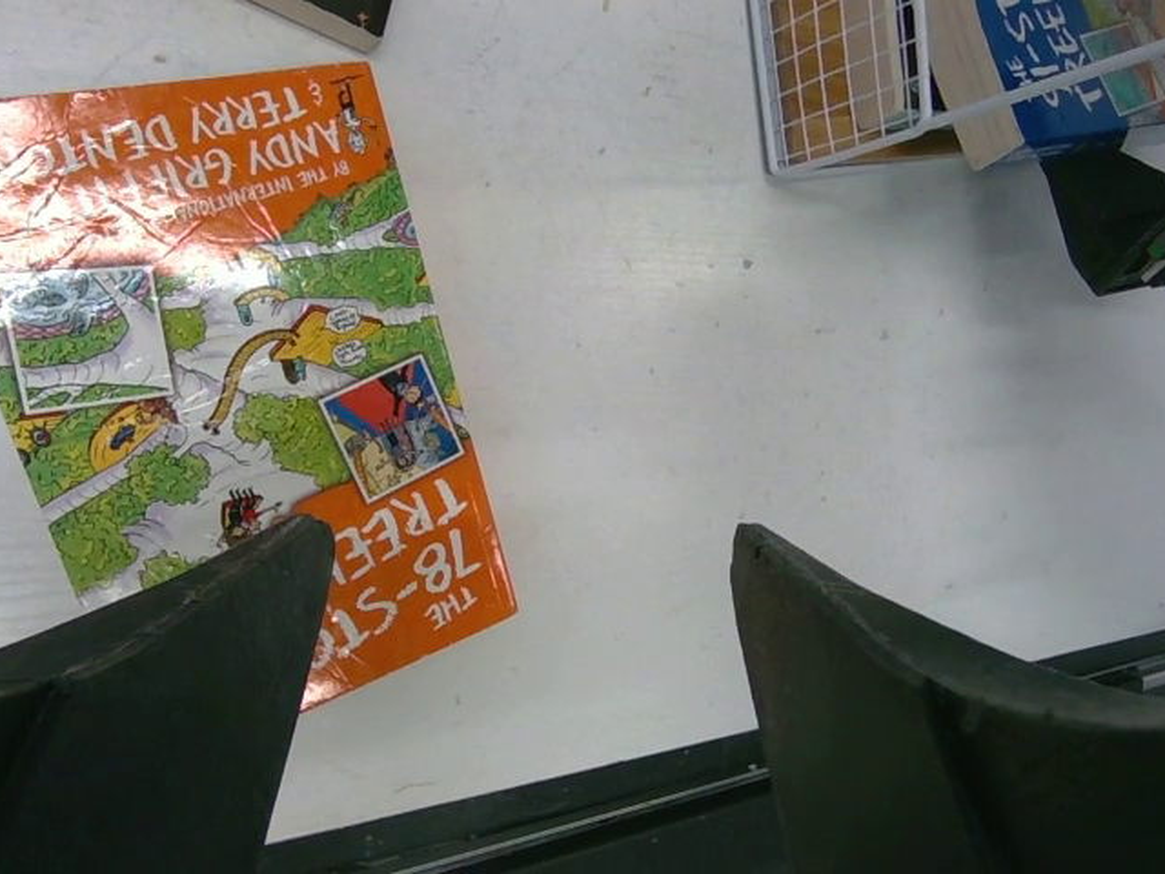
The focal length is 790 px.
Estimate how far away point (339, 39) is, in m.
0.264
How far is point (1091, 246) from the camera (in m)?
0.346
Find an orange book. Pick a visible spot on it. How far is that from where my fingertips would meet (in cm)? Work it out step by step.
Where the fingertips would meet: pixel (527, 536), depth: about 14.9 cm
Orange book: pixel (170, 223), depth: about 22.8 cm
Forward = object depth - fingertip depth = 22.8 - 14.9 = 7.9 cm
Right of the fingertips: about -10.7 cm
Down from the fingertips: about -8.2 cm
Total distance = sqrt(forward^2 + right^2 + down^2) = sqrt(7.9^2 + (-10.7)^2 + (-8.2)^2) = 15.6 cm
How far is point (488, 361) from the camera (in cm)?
30.5
